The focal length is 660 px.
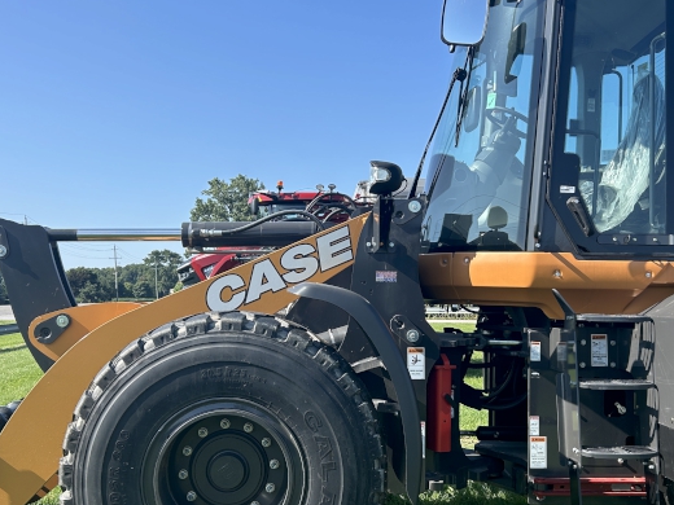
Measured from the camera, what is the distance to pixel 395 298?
3161 millimetres

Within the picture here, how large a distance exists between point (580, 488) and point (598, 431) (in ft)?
0.98

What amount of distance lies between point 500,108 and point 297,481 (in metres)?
2.13

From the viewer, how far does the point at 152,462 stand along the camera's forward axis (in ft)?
9.00

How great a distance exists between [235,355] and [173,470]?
568mm

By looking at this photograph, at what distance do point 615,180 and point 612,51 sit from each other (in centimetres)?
66

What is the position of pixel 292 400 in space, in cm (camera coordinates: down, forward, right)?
(62, 275, -19)

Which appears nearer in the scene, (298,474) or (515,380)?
(298,474)

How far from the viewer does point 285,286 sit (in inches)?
127

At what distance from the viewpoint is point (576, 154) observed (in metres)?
3.21

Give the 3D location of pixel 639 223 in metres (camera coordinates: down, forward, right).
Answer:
(-0.14, 3.22, 1.50)

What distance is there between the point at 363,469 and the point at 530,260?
4.07 feet

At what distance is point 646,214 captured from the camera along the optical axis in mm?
3225

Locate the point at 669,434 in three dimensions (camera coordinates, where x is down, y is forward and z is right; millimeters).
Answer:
(818, 2875, 1492)

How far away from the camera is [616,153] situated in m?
3.26

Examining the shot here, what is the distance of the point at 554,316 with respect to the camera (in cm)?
322

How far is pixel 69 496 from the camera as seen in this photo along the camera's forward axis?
272cm

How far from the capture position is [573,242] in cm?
314

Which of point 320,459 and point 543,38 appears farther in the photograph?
point 543,38

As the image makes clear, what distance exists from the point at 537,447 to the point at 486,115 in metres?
1.73

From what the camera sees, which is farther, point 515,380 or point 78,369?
point 515,380
